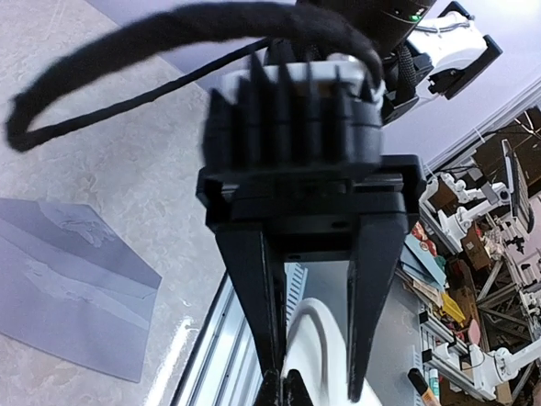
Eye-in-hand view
How far is the envelope at x=61, y=286 in front of your fingers, counting only the direction they point?
(A) 6.2 in
(B) 4.0 in
(C) 2.5 in
(D) 9.7 in

A

Which direction, left or right, aligns the end effector with the envelope at x=61, y=286?
(A) left
(B) right

A

